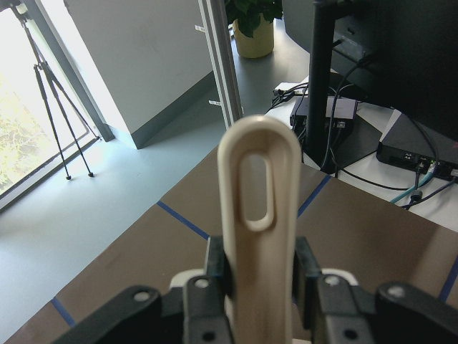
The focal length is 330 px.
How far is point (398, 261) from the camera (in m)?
0.501
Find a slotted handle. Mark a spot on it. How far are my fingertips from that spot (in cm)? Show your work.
Where the fingertips would meet: at (258, 252), depth ≈ 15.9 cm
Slotted handle: at (258, 245), depth ≈ 14.0 cm
Ahead = object depth - fingertip depth = 14.0 - 15.9 = -1.9 cm
Right of the fingertips ≈ -0.1 cm
Down from the fingertips ≈ -0.8 cm
Total distance = √(ahead² + right² + down²) = √((-1.9)² + (-0.1)² + (-0.8)²) = 2.1 cm
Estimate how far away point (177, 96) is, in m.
2.056
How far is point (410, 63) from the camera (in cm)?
53.1
